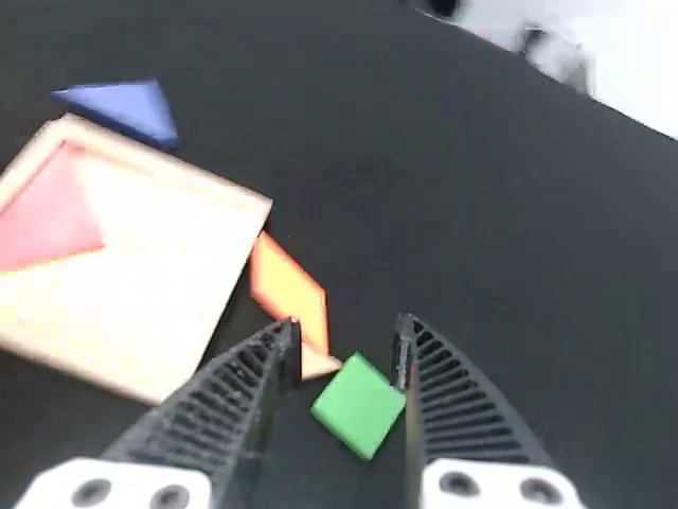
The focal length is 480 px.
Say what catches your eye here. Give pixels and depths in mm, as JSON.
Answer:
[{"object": "green square", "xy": [359, 405], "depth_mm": 234}]

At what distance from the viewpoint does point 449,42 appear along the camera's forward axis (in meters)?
0.381

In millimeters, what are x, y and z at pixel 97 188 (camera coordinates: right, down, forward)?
(-118, -30, 242)

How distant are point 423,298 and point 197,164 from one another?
14.7 cm

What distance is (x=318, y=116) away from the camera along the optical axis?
308 mm

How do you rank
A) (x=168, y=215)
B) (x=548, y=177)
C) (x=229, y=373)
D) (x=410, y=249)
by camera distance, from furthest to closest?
(x=548, y=177) → (x=410, y=249) → (x=168, y=215) → (x=229, y=373)

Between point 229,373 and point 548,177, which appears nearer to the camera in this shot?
point 229,373

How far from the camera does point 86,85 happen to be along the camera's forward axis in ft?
0.887

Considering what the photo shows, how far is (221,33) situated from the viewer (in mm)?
318

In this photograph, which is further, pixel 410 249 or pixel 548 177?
pixel 548 177

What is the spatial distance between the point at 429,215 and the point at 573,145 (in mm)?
155

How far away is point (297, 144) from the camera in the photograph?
11.54 inches

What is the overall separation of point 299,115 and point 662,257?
0.907 feet

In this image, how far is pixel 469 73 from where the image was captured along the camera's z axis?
0.370 m

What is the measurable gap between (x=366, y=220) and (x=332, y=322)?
68mm

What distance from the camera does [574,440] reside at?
263mm

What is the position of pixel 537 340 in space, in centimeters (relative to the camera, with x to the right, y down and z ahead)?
(12.0, 5.5, 28.3)

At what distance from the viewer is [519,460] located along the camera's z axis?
0.080 meters
